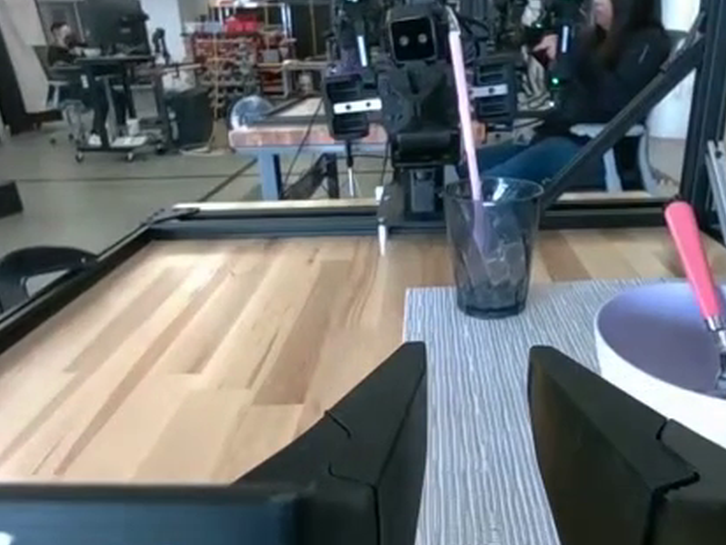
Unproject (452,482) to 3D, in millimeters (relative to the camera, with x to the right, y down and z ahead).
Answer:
(53, 123, 328)

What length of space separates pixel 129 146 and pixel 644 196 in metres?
4.98

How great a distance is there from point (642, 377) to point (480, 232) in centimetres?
21.9

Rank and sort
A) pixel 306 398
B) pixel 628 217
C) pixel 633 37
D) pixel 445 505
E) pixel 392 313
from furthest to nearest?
1. pixel 633 37
2. pixel 628 217
3. pixel 392 313
4. pixel 306 398
5. pixel 445 505

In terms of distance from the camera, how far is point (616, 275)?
583 mm

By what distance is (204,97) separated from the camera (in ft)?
16.38

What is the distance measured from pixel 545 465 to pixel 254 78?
5187 millimetres

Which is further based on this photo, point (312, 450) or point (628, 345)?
point (628, 345)

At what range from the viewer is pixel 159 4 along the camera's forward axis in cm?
477.3

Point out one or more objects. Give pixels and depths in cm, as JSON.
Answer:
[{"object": "pink-handled utensil", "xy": [695, 280], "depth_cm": 36.4}]

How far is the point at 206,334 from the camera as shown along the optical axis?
0.54 m

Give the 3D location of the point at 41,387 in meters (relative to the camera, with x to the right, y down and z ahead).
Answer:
(-0.246, 0.089, 0.470)

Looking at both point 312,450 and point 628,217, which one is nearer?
point 312,450

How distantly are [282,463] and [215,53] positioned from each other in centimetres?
527.9

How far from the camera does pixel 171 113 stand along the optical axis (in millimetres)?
4970

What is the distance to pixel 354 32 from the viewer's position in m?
0.57

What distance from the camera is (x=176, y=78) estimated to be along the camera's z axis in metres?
4.94

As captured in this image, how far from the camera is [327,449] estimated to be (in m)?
0.07
